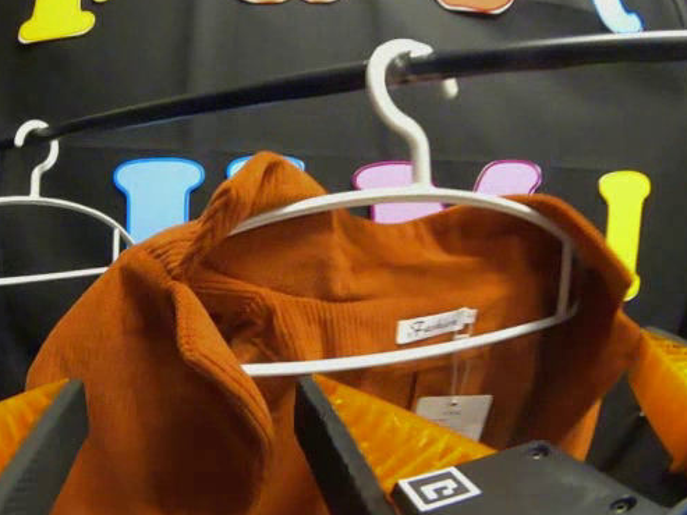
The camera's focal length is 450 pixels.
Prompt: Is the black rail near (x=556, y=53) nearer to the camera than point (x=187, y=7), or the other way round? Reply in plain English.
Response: The black rail near (x=556, y=53) sits closer.

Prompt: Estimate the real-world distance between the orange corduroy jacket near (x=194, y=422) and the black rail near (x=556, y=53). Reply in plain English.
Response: approx 0.266m

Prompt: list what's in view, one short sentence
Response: An orange garment with tags, two white hangers, a dark rail, colorful cutout shapes on a black backdrop, and black and orange gripper parts.

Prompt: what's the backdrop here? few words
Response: Black backdrop with colorful letter-like shapes

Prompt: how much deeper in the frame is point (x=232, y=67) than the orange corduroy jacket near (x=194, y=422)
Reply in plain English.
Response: Looks like 0.530m.

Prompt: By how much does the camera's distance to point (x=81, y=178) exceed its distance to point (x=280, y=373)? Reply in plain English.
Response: Point (x=81, y=178) is farther by 0.445m.

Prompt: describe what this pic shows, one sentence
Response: A wrist or gripper camera view of an orange ribbed garment hanging half off a white hanger on a dark rail, with the gripper's fingers in the foreground.

